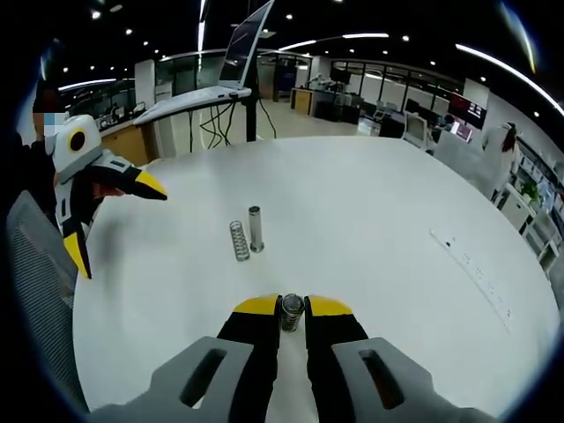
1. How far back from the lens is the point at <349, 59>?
445.0 centimetres
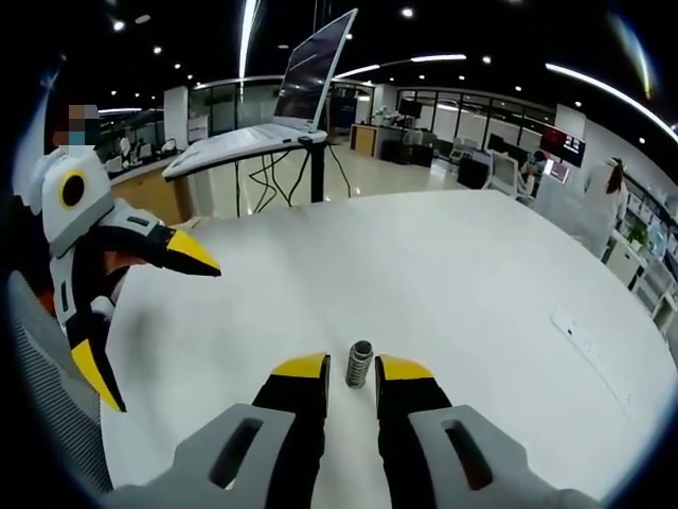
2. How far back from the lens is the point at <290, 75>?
41.3 centimetres
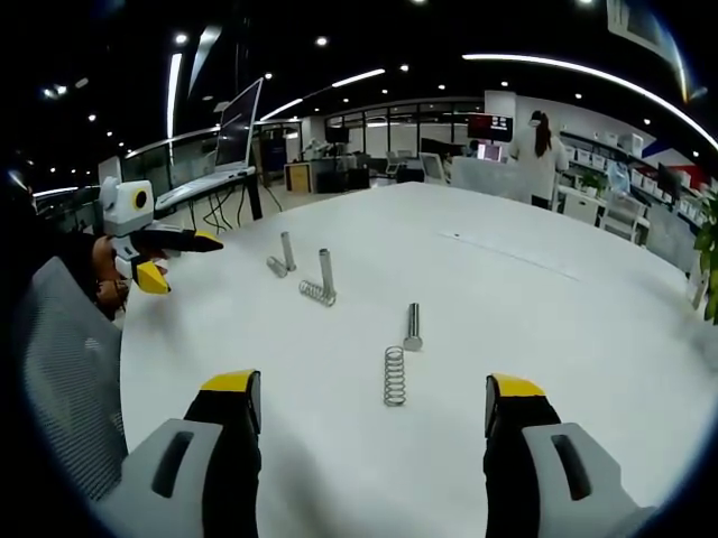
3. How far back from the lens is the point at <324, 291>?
28.1 centimetres
